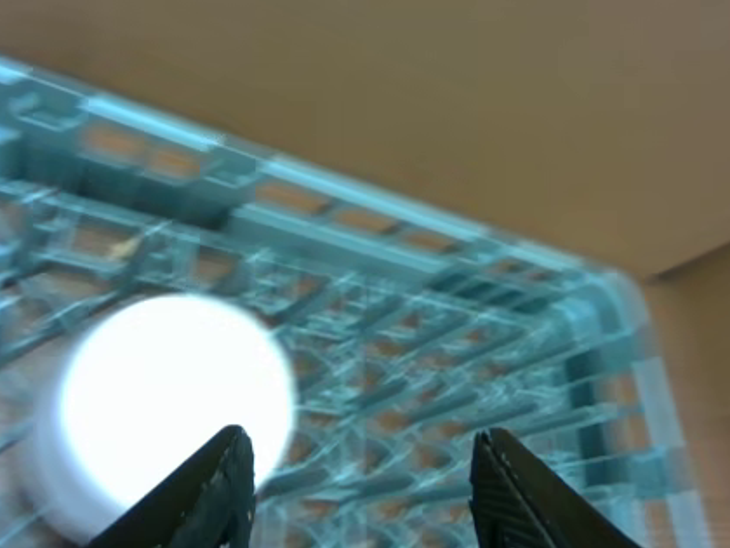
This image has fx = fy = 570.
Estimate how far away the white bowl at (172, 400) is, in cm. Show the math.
Real span ≈ 11.7 cm
Edge pixels: (27, 451), (288, 360)
Apparent span = √((288 - 27)² + (451 - 360)²) = 276 px
Depth = focal length · real span / apparent span = 570 · 11.7 / 276 = 24.2 cm
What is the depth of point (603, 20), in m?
0.365
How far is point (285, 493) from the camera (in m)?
0.321
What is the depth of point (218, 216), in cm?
35.2
